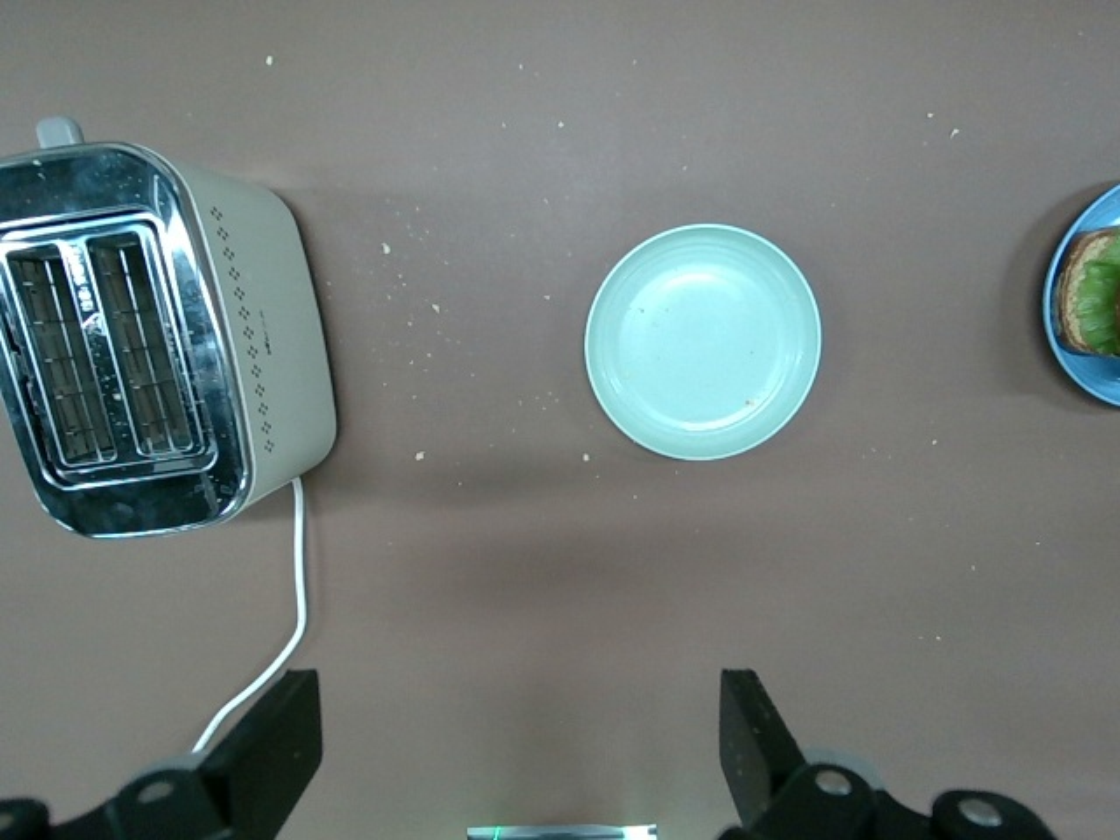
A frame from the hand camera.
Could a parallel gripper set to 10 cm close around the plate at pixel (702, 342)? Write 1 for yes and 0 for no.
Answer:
0
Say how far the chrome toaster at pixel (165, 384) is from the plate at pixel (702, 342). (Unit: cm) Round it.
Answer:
41
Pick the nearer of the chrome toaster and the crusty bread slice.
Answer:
chrome toaster
